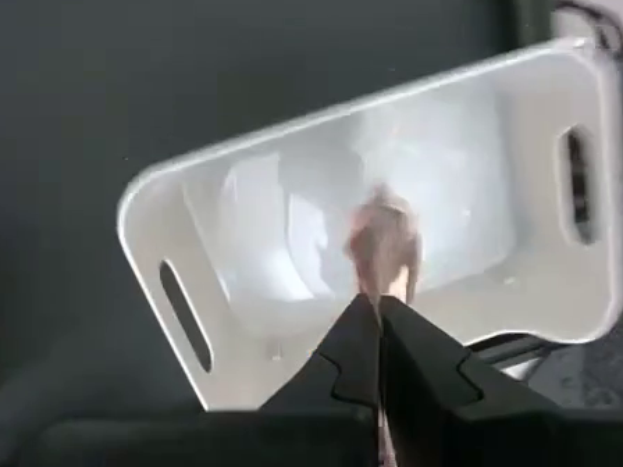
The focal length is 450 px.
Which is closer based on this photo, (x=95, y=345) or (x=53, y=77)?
(x=53, y=77)

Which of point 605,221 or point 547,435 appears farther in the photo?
point 605,221

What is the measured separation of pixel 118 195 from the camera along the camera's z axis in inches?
9.55

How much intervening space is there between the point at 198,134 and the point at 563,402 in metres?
0.294

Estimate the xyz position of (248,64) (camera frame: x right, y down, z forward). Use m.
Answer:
(-0.031, -0.084, 0.226)

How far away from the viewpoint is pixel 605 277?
202mm

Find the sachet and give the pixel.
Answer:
(385, 253)

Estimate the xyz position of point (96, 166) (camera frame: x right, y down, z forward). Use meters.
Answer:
(-0.110, -0.035, 0.236)

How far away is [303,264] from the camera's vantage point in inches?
10.47

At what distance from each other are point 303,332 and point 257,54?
0.509 feet

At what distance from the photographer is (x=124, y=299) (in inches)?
10.39

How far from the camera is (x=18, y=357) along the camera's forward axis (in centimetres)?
26.9

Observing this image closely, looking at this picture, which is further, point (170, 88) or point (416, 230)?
point (416, 230)

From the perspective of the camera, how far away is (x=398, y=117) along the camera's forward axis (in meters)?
0.241

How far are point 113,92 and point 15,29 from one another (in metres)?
0.047

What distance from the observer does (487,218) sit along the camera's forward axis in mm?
267

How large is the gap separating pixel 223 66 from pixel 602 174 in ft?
0.596

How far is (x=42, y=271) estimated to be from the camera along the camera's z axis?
0.828 feet
